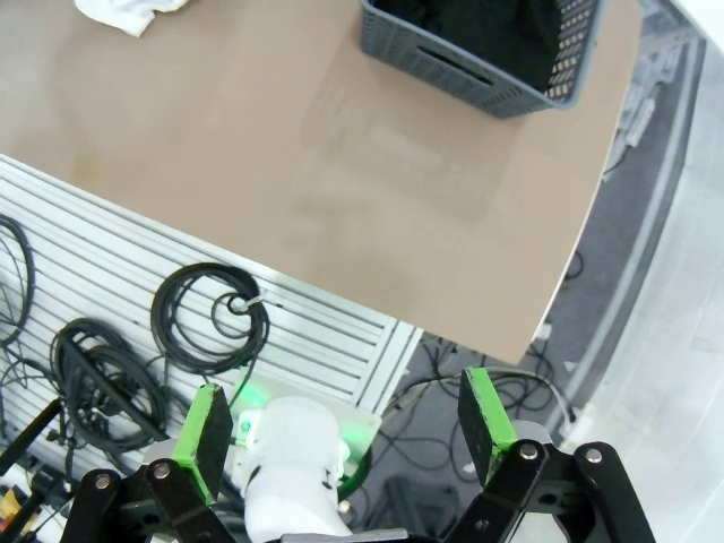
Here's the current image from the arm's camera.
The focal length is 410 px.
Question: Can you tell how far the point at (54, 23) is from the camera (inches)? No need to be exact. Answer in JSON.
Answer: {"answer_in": 14}

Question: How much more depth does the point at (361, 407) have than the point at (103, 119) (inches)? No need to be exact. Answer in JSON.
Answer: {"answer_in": 10}

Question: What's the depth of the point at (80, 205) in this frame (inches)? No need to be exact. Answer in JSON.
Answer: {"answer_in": 21}

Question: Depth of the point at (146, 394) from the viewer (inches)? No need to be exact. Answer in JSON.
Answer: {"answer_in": 23}

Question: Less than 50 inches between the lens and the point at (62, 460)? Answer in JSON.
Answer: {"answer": true}

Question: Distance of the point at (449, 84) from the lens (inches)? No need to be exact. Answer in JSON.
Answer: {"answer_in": 16}

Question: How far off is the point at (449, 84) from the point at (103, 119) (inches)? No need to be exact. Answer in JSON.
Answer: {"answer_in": 16}

